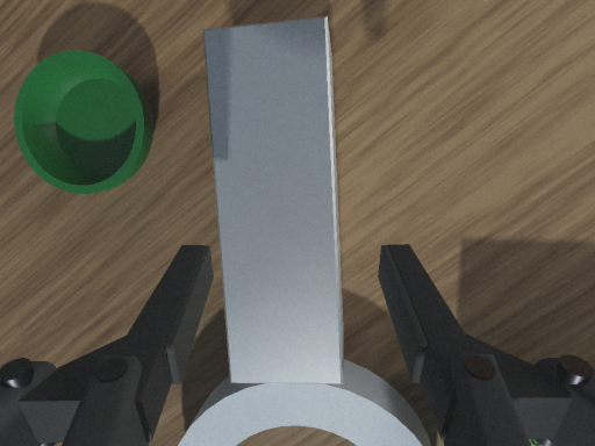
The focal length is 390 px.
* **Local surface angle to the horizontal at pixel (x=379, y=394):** 90°
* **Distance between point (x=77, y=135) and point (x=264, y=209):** 100 mm
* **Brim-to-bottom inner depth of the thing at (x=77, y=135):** 14 mm
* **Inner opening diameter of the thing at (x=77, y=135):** 48 mm
